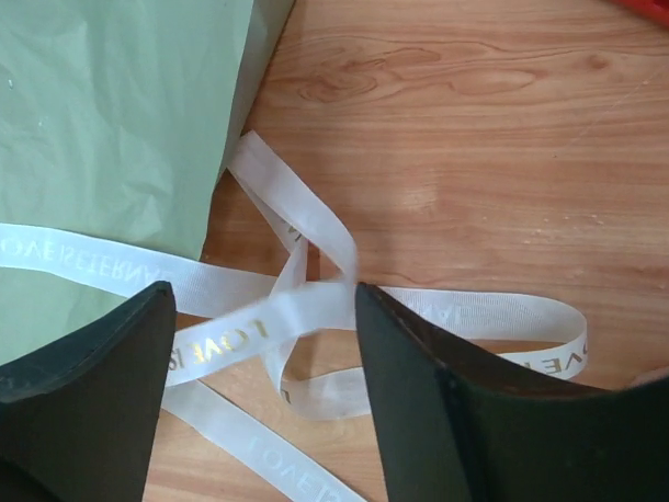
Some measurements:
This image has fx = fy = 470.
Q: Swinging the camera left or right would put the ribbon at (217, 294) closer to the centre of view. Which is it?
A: Left.
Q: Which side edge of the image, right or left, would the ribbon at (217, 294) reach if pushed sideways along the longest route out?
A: Right.
